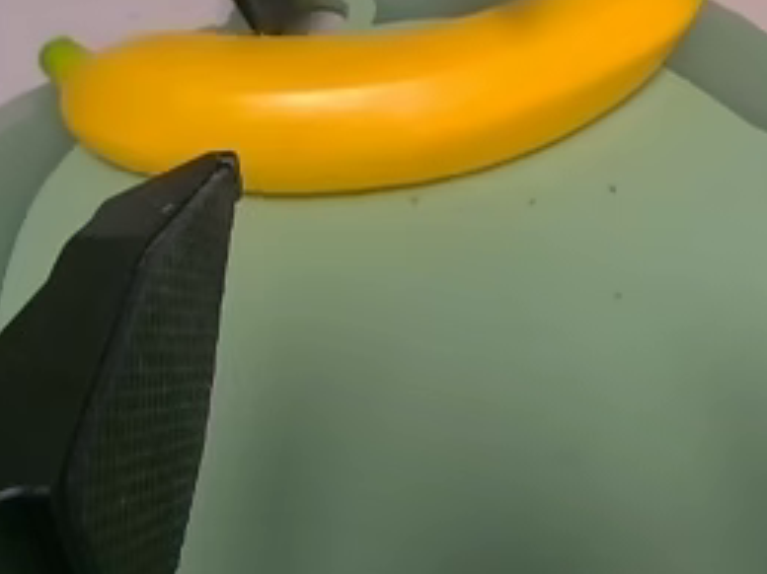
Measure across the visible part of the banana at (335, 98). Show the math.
True size ≈ 13.4 cm
Opposite edges: (73, 135), (668, 52)
Size in pixels = √((668 − 73)² + (135 − 52)²) = 601 px
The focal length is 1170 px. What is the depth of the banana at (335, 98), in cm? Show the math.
Depth = focal length × true size ÷ size in pixels = 1170 × 13.4 ÷ 601 = 26.1 cm
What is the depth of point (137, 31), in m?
0.303
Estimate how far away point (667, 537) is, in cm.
18.9
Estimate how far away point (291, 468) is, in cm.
20.0
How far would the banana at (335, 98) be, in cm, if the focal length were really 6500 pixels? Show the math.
Depth = focal length × true size ÷ size in pixels = 6500 × 13.4 ÷ 601 = 144.9 cm
